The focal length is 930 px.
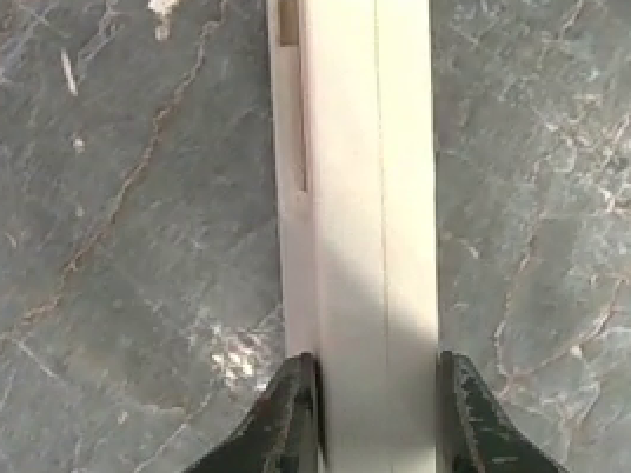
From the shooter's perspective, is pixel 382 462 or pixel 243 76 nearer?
pixel 382 462

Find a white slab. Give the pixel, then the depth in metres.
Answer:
(361, 50), 0.137 metres

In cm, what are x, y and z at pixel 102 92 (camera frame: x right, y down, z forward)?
(-3.9, -2.7, 17.7)

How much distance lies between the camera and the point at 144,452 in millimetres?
185

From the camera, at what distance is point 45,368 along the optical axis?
0.605 feet

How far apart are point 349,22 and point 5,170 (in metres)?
0.080

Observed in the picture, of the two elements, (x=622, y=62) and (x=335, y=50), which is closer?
(x=335, y=50)

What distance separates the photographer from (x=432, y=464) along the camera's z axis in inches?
5.62

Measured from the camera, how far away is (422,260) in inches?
5.53

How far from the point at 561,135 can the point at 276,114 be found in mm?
54

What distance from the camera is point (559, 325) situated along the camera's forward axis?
0.576 ft

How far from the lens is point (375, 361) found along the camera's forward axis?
0.141 meters

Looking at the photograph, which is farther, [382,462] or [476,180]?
[476,180]

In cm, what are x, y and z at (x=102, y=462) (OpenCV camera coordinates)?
(-4.2, 4.5, 18.6)

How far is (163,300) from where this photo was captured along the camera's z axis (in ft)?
0.594

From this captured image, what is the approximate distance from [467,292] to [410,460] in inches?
1.73

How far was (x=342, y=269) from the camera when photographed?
0.459 feet
